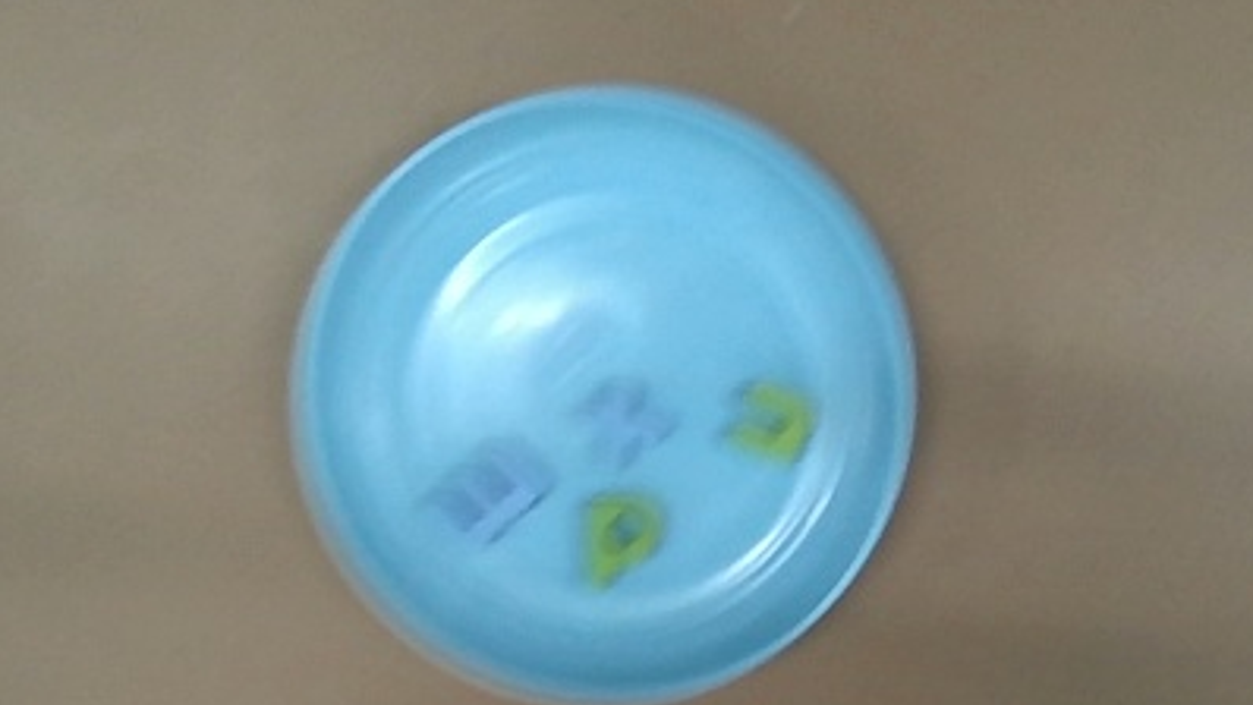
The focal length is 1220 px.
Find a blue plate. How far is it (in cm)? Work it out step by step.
Pixel: (606, 369)
Edges: (294, 396), (914, 396)
Apparent size = 914 − 294 = 620 px
Real size ≈ 20.1 cm
Distance from the camera = focal length × real size ÷ apparent size = 1220 × 20.1 ÷ 620 = 39.6 cm
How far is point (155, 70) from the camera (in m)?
0.399
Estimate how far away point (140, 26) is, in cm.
39.7
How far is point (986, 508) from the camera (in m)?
0.432
